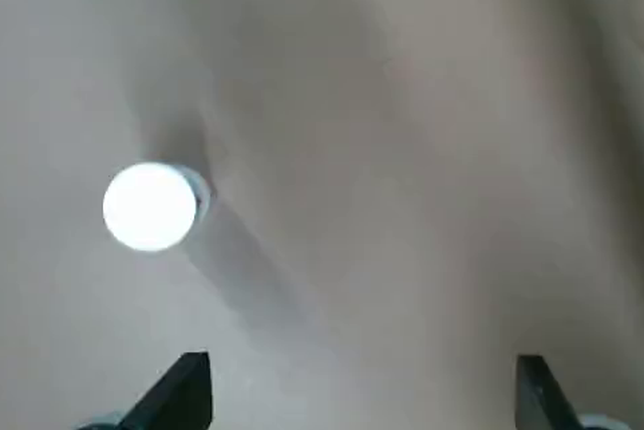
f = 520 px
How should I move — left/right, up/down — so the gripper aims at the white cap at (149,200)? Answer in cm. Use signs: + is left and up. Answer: +16.1, +2.1
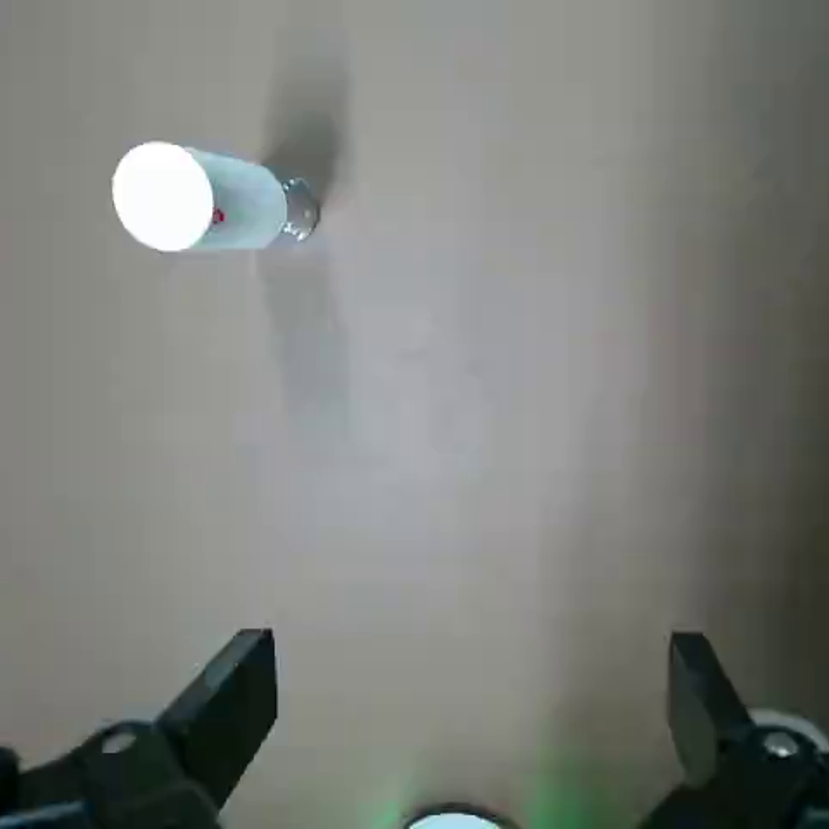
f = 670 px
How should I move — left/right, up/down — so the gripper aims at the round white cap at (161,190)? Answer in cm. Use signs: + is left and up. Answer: +19.3, +15.3
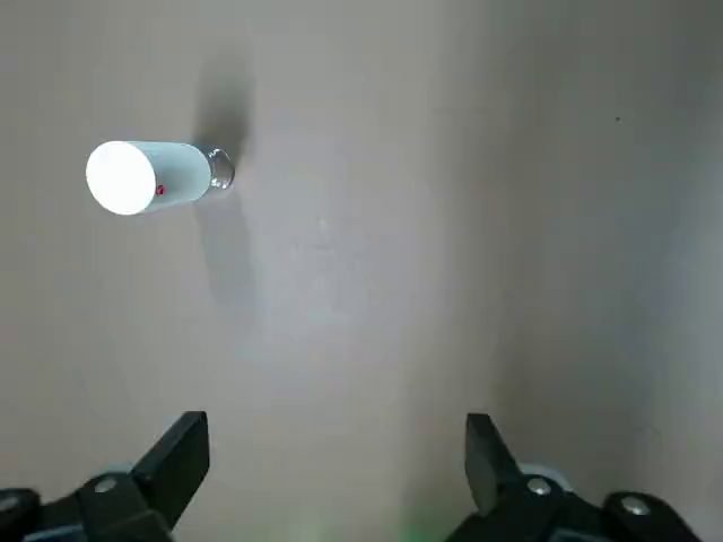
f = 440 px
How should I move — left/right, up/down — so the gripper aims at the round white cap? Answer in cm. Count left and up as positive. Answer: +19.1, +11.0
